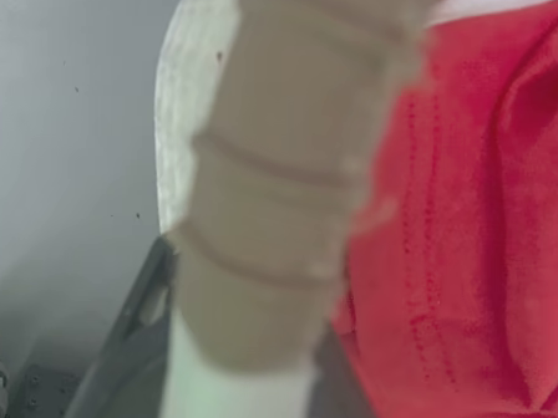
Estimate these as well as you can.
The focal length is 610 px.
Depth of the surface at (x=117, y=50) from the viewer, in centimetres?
38.1
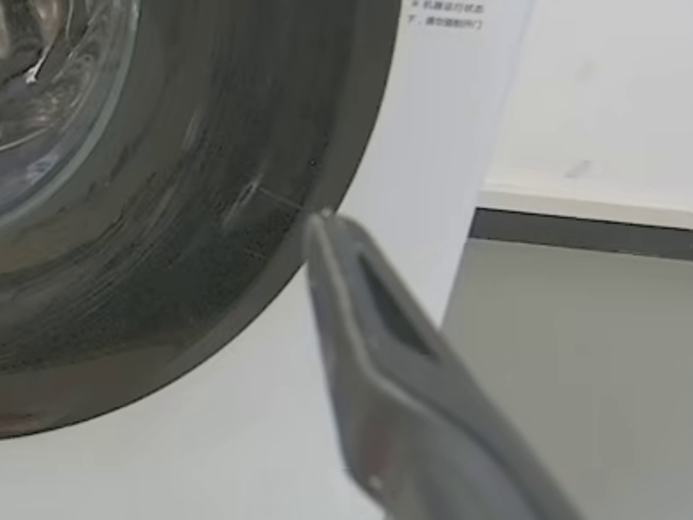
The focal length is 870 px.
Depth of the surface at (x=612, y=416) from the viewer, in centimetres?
91.3
